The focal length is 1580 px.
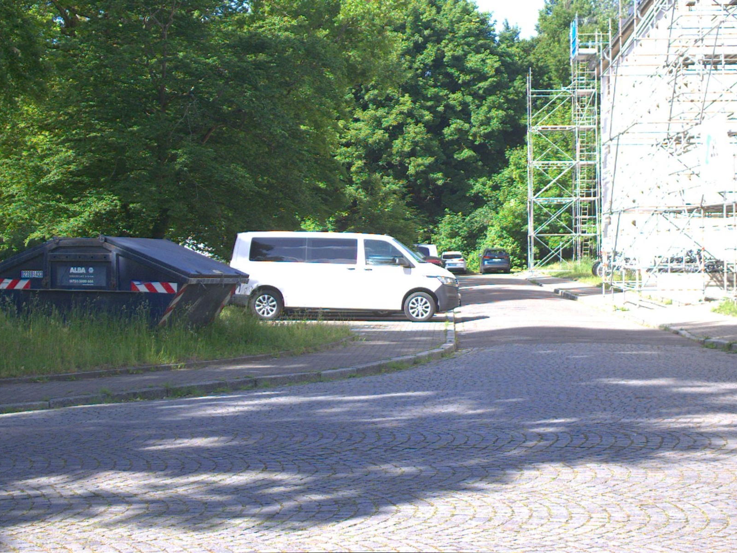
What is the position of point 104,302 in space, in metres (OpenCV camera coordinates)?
(-3.63, 0.36, 21.73)

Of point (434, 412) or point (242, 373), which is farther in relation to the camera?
point (242, 373)

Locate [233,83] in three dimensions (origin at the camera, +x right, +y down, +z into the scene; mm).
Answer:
(-4741, -6726, 55418)

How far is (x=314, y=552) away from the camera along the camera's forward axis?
7.91m

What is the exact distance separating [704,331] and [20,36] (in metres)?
19.0

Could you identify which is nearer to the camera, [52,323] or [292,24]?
[52,323]

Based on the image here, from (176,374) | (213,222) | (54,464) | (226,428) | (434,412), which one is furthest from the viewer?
(213,222)

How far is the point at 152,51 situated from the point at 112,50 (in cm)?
156

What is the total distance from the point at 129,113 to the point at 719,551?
44.0m

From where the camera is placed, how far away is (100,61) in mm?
49699

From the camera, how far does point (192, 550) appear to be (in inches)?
313

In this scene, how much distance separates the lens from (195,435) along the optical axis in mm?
12638

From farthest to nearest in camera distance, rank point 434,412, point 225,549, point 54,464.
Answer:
point 434,412
point 54,464
point 225,549

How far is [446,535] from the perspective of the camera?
8262mm

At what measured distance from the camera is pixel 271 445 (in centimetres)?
1181

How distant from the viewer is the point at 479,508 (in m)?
9.25

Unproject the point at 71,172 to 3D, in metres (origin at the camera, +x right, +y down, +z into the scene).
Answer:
(-9.43, -3.30, 50.08)

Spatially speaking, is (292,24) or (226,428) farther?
(292,24)

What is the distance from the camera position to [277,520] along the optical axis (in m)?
8.87

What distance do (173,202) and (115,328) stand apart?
3039 cm

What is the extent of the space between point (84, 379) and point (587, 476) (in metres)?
9.94

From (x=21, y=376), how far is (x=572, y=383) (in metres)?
6.45

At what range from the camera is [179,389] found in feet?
59.0
